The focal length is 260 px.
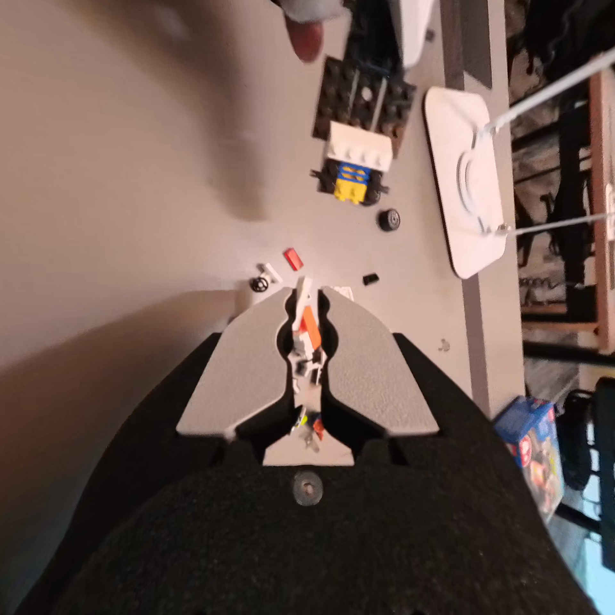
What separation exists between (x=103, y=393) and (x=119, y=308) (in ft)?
0.146

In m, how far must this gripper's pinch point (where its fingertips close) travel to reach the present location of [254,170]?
0.101

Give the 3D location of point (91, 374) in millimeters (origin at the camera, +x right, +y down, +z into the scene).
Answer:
(-109, 34, 131)

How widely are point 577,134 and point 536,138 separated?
1.047ft

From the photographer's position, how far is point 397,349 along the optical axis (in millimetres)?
88

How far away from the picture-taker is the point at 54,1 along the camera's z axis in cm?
12.3

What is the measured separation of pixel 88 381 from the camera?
0.130 m

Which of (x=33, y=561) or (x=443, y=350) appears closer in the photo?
(x=33, y=561)

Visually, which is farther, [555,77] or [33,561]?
[555,77]

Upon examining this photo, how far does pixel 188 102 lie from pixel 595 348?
6.748 feet

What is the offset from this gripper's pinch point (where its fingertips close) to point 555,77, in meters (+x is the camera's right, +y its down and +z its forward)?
(1.237, -1.141, 1.144)

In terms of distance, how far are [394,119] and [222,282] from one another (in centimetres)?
13.0

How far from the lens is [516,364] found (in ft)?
1.455

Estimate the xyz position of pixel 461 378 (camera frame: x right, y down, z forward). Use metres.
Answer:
(0.203, 0.094, 0.339)

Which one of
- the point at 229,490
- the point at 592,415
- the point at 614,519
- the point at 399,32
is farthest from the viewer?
the point at 592,415

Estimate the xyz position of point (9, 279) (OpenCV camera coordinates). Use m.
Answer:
(-0.133, -0.012, 0.115)

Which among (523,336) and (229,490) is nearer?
(229,490)

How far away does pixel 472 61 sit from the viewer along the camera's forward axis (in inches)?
14.03

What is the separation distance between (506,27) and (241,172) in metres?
3.482

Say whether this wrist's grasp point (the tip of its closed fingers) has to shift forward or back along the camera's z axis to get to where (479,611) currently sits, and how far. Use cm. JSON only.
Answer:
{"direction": "back", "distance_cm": 10.7}

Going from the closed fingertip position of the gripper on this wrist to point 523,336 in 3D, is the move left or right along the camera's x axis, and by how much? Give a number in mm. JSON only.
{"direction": "right", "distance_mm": 1977}

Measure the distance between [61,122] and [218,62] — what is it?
0.330 feet

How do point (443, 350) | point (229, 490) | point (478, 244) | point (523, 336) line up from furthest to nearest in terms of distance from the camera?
point (523, 336) > point (478, 244) > point (443, 350) > point (229, 490)

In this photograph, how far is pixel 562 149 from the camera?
1206mm

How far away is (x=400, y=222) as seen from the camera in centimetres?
25.5

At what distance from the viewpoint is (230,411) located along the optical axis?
68mm

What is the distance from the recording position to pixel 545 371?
268.0cm
